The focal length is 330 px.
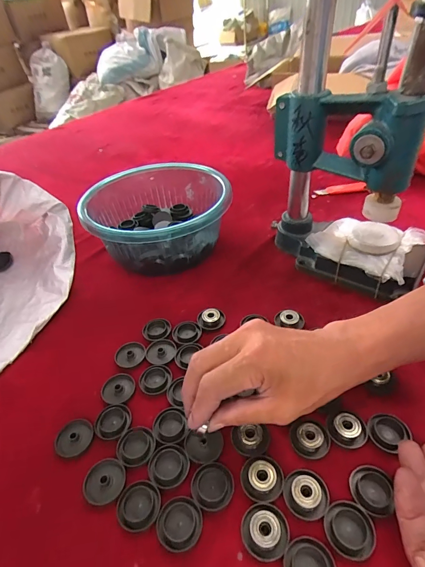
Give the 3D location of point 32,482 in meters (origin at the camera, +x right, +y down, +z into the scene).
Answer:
(-0.150, 0.166, 0.273)

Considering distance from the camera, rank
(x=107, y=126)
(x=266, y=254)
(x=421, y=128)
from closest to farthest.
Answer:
(x=421, y=128) < (x=266, y=254) < (x=107, y=126)

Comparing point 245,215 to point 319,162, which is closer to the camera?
point 319,162

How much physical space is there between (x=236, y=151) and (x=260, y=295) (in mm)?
497

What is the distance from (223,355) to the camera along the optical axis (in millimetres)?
251

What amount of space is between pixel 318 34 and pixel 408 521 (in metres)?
0.424

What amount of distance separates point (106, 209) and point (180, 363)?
0.307 metres

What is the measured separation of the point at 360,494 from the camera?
0.249 meters

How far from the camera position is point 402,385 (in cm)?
32.1

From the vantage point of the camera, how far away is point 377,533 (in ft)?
0.750

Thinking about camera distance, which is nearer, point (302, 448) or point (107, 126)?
point (302, 448)

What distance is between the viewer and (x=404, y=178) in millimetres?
352

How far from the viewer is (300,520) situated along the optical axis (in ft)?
0.779

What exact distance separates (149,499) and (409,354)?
23.4 centimetres

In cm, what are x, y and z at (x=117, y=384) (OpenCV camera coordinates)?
(-9.6, 10.2, 33.2)

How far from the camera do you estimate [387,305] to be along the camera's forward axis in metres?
0.295

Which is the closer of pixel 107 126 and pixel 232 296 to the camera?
pixel 232 296

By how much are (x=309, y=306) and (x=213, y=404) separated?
8.09 inches

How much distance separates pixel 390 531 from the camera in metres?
0.229

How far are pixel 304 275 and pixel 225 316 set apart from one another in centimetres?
12.9

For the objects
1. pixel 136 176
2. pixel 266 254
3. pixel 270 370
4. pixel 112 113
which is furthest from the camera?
pixel 112 113

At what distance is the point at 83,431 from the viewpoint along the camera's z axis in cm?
29.9

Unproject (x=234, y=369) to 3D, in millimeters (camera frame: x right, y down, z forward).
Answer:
(15, 61, 230)
